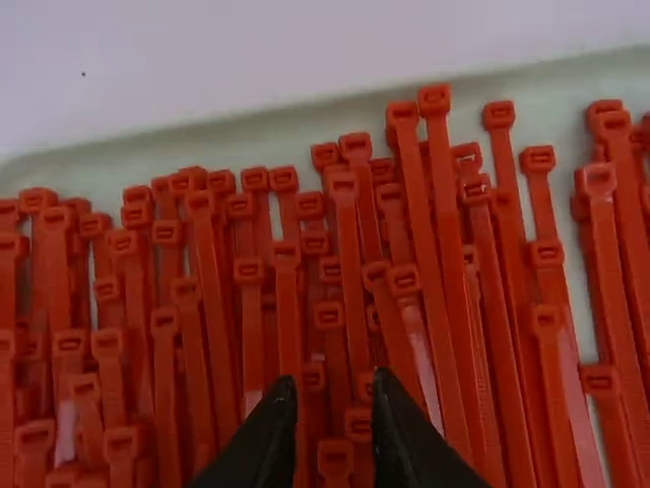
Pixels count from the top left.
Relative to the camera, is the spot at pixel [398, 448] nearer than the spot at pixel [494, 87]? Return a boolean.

true

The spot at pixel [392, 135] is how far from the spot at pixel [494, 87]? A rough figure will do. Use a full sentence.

The vector from the spot at pixel [494, 87] to the spot at pixel [392, 135] has a length of 4 cm.

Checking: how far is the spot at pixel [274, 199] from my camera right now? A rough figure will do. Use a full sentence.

The spot at pixel [274, 199] is at a depth of 13 cm.

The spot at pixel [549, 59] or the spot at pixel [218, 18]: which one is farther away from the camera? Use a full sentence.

As for the spot at pixel [549, 59] and the spot at pixel [218, 18], the farther away is the spot at pixel [218, 18].

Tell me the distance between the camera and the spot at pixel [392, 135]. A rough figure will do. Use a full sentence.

In camera coordinates, the spot at pixel [392, 135] has a depth of 13 cm.

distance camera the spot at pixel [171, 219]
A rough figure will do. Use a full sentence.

The distance from the camera to the spot at pixel [171, 219] is 13 cm.

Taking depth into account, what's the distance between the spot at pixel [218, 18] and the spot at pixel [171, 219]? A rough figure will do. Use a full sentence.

The distance from the spot at pixel [218, 18] to the spot at pixel [171, 219] is 9 cm.

